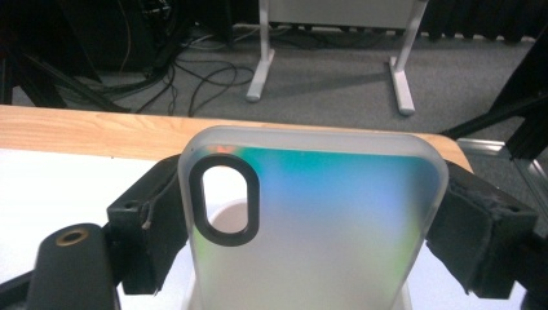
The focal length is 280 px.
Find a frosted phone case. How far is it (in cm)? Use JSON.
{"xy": [347, 187], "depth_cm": 7.1}
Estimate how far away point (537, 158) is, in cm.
117.0
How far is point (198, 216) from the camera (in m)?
0.08
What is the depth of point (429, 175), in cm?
6.9
